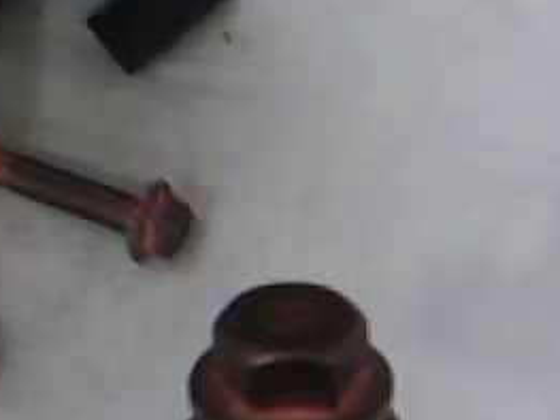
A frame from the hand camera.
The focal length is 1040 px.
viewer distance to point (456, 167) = 26 cm.
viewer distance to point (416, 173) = 26 cm.
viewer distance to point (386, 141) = 26 cm.
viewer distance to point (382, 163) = 26 cm.
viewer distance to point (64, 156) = 27 cm.
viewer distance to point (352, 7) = 27 cm.
